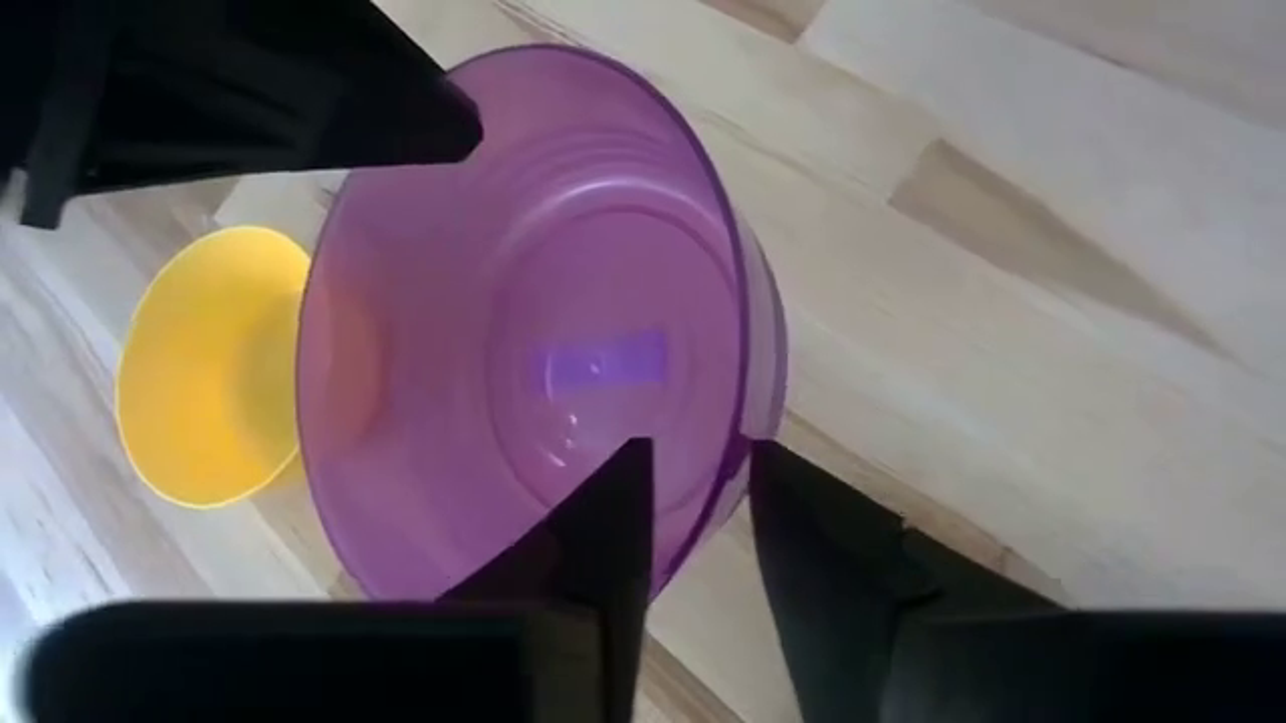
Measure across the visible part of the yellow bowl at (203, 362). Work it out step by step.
True size: about 12.1 cm
Opposite edges: (204, 509), (217, 232)
Apparent size = sqrt((217 - 204)^2 + (509 - 232)^2) = 277 px
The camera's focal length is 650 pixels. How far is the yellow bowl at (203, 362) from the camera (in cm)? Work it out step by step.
Distance from the camera = focal length * true size / apparent size = 650 * 12.1 / 277 = 28.4 cm
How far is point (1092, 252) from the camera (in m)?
0.220
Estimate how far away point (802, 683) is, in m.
0.083
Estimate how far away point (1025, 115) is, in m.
0.235
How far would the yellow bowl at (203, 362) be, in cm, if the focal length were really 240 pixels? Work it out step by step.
Distance from the camera = focal length * true size / apparent size = 240 * 12.1 / 277 = 10.5 cm
